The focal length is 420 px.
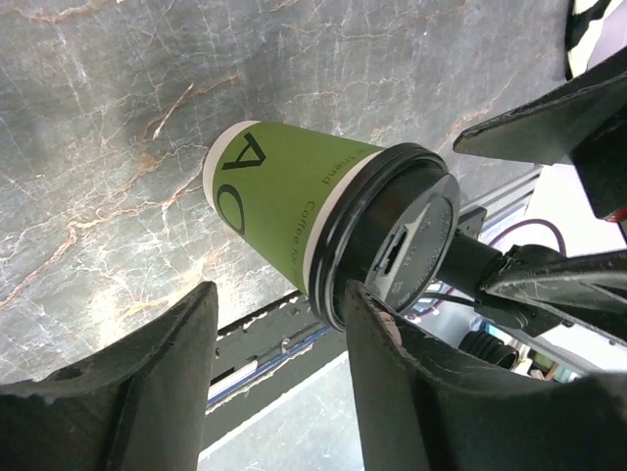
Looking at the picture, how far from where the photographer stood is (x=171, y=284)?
25.2 centimetres

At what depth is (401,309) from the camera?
208 millimetres

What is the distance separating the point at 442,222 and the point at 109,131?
0.16 metres

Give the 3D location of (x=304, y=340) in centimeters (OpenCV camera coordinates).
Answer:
(-0.9, 9.7, 39.1)

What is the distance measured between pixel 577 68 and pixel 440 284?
1.110 feet

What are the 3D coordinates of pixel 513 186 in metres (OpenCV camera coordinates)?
(0.299, -0.073, 0.654)

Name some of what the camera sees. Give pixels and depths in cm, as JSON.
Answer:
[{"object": "cup", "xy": [286, 201], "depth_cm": 17.9}]

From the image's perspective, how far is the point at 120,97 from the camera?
18.4 cm

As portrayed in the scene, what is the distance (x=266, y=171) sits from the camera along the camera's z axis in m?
0.20

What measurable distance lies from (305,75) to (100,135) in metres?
0.13

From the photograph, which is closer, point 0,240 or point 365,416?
point 365,416

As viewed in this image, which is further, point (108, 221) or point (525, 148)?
point (525, 148)

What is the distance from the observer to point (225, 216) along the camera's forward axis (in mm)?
224

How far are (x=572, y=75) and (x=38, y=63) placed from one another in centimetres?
63.8

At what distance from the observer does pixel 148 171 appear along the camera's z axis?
0.21 meters

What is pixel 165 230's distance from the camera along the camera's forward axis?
232 mm

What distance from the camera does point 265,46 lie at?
228 mm

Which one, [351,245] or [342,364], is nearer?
[351,245]
